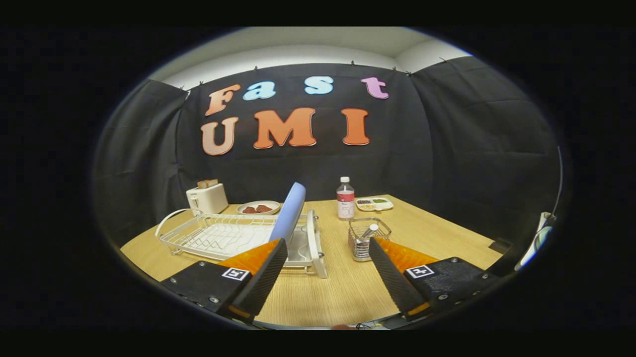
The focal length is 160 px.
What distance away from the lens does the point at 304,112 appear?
2.552ft

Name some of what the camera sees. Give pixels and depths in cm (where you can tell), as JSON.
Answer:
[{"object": "blue plate", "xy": [288, 213]}, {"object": "white dish rack", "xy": [224, 238], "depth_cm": 39.7}, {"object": "spoon", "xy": [370, 230]}]

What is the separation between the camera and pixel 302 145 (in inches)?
31.87

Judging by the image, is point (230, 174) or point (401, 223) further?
point (230, 174)

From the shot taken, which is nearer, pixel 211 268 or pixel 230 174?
pixel 211 268

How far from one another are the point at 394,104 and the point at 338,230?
2.894 ft

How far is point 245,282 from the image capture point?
6.7 cm

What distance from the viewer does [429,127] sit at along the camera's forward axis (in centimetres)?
82.0

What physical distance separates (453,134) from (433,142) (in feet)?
0.552

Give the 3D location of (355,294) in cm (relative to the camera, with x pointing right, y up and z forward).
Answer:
(5.7, -21.8, 21.5)

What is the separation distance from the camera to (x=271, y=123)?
775 mm

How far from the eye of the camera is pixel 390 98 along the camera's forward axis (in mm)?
796

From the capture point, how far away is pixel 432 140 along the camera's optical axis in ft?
2.707

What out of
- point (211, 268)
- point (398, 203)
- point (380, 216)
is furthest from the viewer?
point (398, 203)

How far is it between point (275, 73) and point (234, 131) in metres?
0.477

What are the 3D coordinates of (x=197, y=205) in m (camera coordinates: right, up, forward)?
(-0.511, -0.096, 0.517)

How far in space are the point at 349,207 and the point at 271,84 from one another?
86.5 cm

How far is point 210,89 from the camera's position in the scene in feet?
2.266
